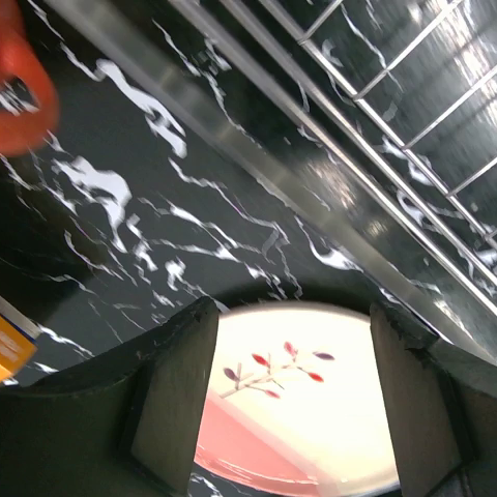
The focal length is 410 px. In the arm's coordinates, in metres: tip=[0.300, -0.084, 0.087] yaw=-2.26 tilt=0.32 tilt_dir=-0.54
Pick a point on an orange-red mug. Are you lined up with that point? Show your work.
Orange-red mug: at (1, 56)
Spot straight below the gripper: (304, 213)
Gap right in the picture ≈ -0.118 m
Gap up in the picture ≈ 0.077 m
Picture right, in the arm's axes = (cos(yaw), sin(yaw)) = (cos(-2.26), sin(-2.26)) = (-0.636, -0.772)
Picture up, in the arm's axes = (-sin(yaw), cos(yaw)) = (0.772, -0.636)
Move = gap right × picture right + gap up × picture up = -0.118 × (-0.636, -0.772) + 0.077 × (0.772, -0.636) = (0.134, 0.042) m
Target = tip + move = (0.300, -0.084) + (0.134, 0.042) = (0.434, -0.042) m
Distance to move = √(0.134² + 0.042²) = 0.140 m
Lined up (within 0.02 m)? 0.140 ≥ 0.02, so no
